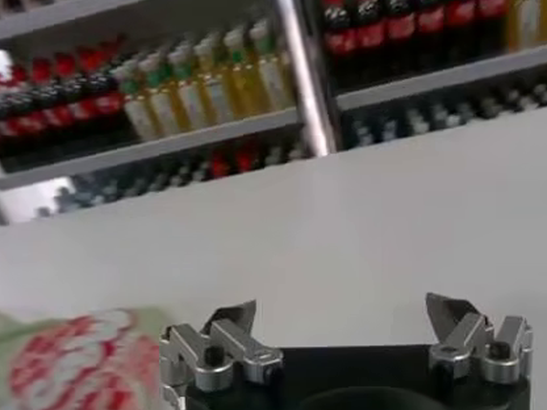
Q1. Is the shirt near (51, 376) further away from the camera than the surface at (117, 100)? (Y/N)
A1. N

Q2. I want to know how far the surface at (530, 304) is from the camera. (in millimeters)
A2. 270 mm

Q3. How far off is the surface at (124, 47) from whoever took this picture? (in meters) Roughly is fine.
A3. 1.37 m

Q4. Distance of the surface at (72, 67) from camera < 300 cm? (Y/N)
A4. Y

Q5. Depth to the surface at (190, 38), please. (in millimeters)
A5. 1309 mm

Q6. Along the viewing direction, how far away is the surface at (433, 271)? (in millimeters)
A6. 327 mm

